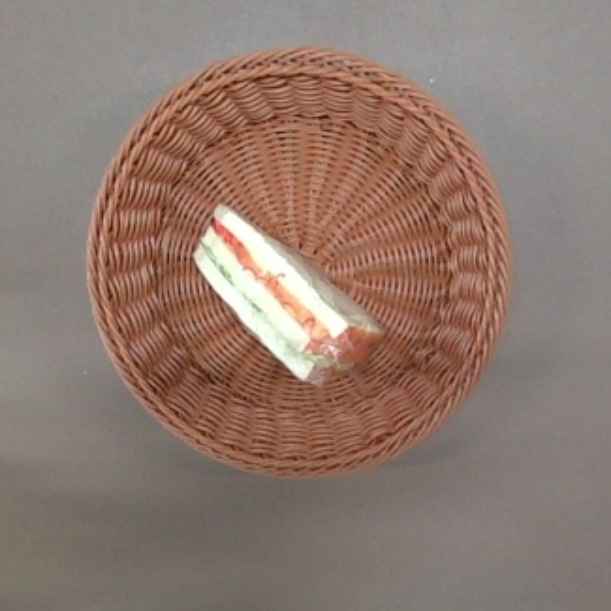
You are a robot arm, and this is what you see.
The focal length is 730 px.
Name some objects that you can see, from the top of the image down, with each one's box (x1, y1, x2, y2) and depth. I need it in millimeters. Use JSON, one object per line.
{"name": "brown wicker basket", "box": [88, 49, 509, 478], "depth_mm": 518}
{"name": "wrapped sandwich", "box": [194, 205, 384, 384], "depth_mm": 457}

